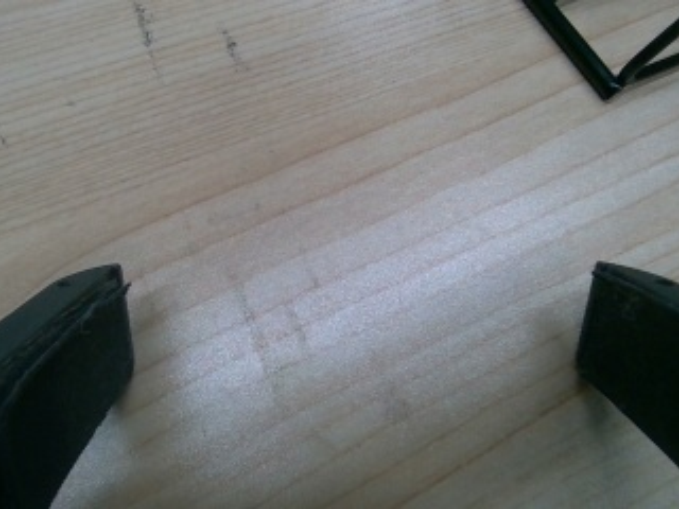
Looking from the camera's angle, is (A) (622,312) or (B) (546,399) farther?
(B) (546,399)

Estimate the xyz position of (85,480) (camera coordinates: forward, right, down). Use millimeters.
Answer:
(90, -52, 46)

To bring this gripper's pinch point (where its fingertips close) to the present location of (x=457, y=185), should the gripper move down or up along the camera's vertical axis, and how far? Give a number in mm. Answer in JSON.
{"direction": "up", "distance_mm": 25}

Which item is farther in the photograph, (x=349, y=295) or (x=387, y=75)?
(x=387, y=75)

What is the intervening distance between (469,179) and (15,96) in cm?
12.2

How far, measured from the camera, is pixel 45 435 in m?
0.06

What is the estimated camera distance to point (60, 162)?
0.367ft

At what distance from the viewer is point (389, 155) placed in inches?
4.64

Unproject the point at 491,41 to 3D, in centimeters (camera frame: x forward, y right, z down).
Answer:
(13.1, 4.2, -6.0)

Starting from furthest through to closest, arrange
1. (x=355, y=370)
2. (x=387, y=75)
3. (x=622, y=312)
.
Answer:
(x=387, y=75), (x=355, y=370), (x=622, y=312)

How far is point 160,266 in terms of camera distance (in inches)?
4.14

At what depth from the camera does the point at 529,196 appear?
0.12 m

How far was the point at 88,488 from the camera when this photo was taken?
0.09 m

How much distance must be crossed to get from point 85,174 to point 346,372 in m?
0.08

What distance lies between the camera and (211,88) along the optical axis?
0.12 meters

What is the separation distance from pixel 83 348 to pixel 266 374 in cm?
4.1

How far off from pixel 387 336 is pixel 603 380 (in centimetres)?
4.1

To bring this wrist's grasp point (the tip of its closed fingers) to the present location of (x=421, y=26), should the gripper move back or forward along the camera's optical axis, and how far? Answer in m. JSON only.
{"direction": "forward", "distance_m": 0.018}

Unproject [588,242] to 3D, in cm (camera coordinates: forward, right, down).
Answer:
(11.3, 5.9, -0.3)

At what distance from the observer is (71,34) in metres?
0.12

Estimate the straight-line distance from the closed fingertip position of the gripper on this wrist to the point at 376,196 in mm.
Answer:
23

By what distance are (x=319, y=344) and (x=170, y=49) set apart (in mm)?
91

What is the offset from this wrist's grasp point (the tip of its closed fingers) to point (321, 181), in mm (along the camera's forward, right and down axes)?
(1, -6, -26)

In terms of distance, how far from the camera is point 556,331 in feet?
0.35

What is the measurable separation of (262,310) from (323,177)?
37 mm

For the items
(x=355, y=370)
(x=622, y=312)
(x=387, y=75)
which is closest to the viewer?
(x=622, y=312)

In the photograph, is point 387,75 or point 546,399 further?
point 387,75
